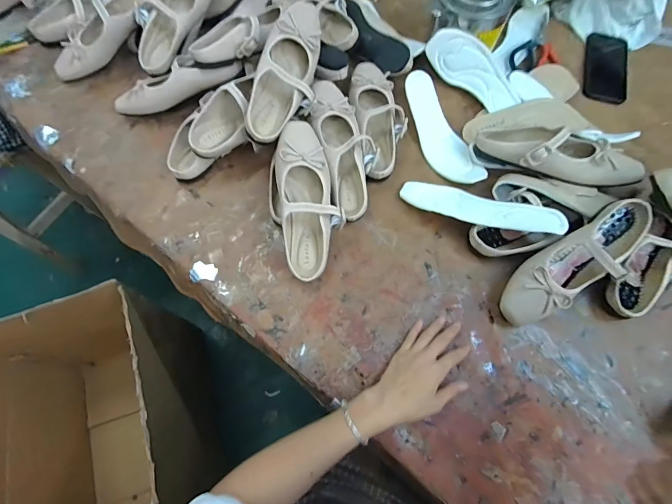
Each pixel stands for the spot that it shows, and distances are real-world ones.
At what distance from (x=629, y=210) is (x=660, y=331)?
0.184 meters

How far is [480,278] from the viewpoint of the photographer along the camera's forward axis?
0.564 m

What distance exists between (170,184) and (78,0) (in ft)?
1.487

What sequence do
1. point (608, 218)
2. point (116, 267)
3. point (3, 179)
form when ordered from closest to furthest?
point (608, 218)
point (3, 179)
point (116, 267)

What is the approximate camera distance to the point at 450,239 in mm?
589

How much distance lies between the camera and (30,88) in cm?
67.4

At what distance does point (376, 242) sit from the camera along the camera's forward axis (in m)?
0.587

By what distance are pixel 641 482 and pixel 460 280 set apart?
0.293m

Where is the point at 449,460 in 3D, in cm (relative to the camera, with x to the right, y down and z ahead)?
(14.8, 27.2, 46.9)

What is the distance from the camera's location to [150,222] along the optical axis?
1.920 feet

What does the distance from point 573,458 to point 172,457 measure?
0.753m

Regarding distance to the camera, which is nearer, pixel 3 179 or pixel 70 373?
pixel 3 179

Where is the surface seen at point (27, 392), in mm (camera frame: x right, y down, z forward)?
(-804, 366, 877)

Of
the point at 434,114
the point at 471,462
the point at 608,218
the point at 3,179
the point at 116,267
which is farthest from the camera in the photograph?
the point at 116,267

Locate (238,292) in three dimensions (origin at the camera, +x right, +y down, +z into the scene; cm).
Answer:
(-15.4, 6.3, 54.9)

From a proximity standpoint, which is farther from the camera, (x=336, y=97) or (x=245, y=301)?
(x=336, y=97)

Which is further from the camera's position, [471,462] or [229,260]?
[229,260]

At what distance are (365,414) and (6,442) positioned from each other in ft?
3.002

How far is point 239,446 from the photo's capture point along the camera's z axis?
3.502 feet

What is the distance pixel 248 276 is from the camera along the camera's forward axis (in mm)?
561

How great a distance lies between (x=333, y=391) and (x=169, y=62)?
2.155 feet

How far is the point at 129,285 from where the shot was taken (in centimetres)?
128.7

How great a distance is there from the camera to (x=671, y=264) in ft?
1.764
